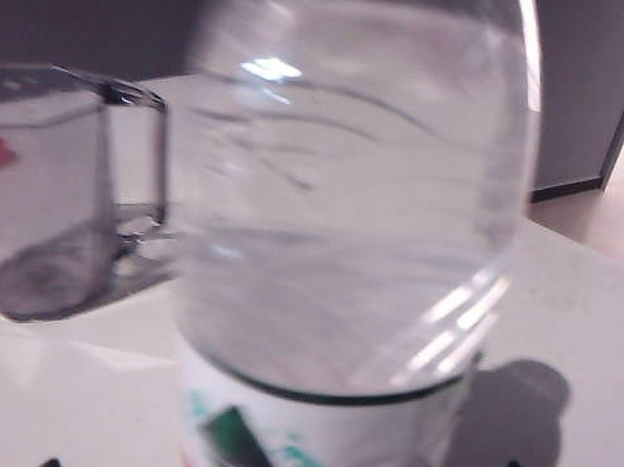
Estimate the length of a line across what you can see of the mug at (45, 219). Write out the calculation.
Physical size: about 12.2 cm
Edges: (45, 66), (45, 318)
Size in the image = 318 - 66 = 252 px
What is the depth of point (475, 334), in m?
0.311
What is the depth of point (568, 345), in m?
0.316
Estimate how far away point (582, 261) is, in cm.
38.9
